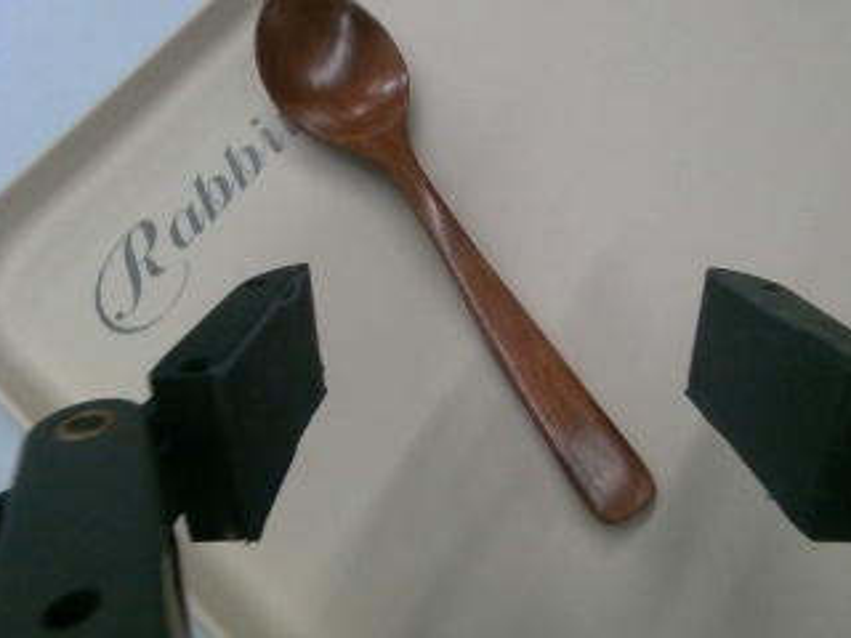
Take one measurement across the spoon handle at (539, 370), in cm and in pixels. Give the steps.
Physical size ≈ 12.2 cm
Endpoints: (383, 136), (635, 514)
Apparent size = √((635 − 383)² + (514 − 136)²) = 454 px
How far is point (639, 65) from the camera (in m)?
0.175
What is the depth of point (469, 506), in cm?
13.4
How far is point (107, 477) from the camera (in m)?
0.062
